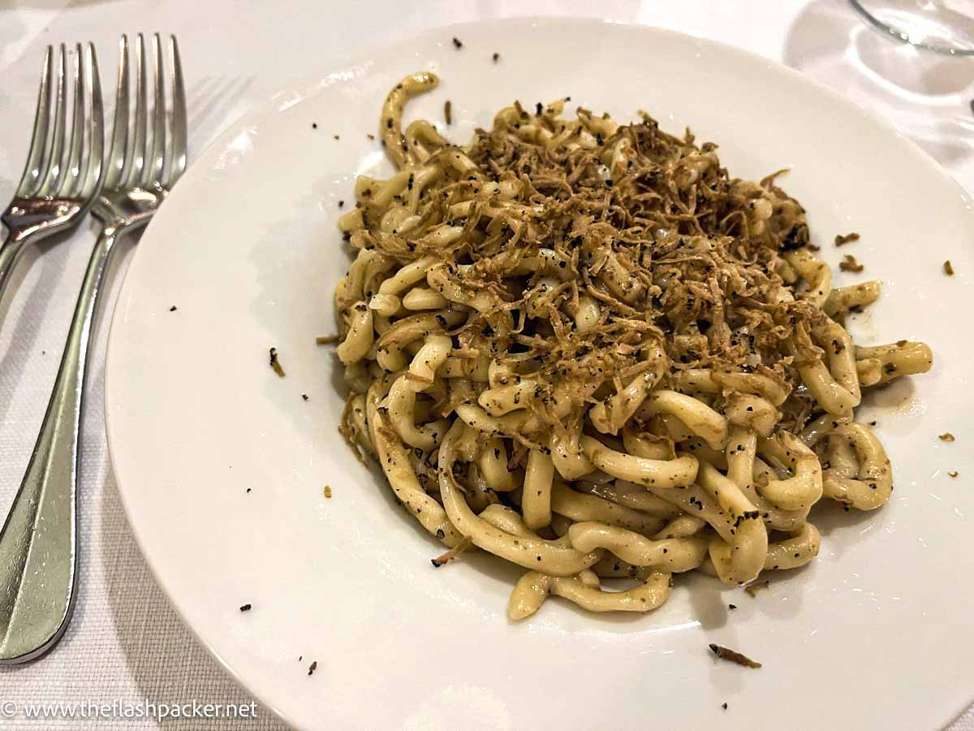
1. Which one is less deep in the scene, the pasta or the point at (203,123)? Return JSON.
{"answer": "pasta"}
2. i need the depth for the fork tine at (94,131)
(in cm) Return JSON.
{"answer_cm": 31.7}
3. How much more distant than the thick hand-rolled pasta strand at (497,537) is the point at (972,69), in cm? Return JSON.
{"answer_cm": 14.2}
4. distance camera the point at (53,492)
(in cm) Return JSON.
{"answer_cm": 24.2}
